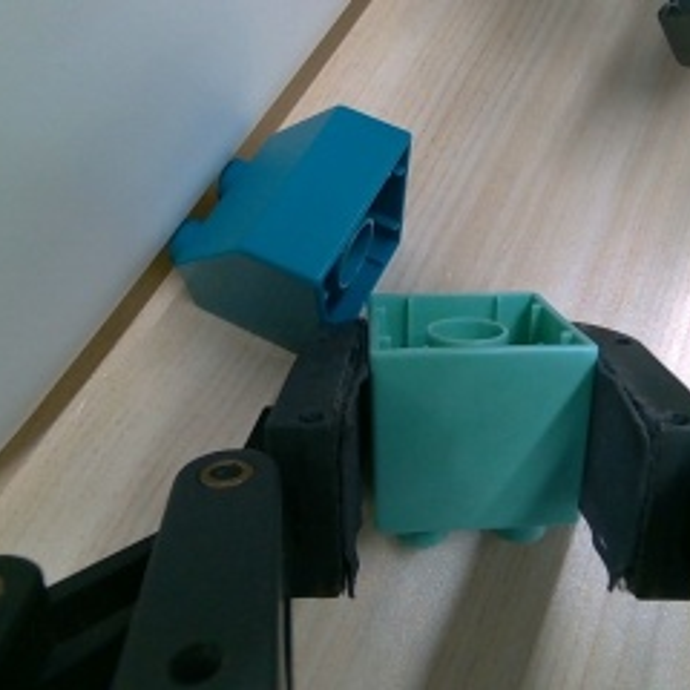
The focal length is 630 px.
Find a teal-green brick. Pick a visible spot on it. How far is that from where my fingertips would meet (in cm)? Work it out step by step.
Where the fingertips would meet: pixel (473, 380), depth ≈ 11.2 cm
Teal-green brick: pixel (481, 401), depth ≈ 7.8 cm
Ahead = object depth - fingertip depth = 7.8 - 11.2 = -3.4 cm
Right of the fingertips ≈ -0.2 cm
Down from the fingertips ≈ 0.1 cm
Distance = √(ahead² + right² + down²) = √((-3.4)² + (-0.2)² + 0.1²) = 3.4 cm
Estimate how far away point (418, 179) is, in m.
0.136
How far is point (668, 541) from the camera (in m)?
0.070
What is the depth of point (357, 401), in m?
0.079
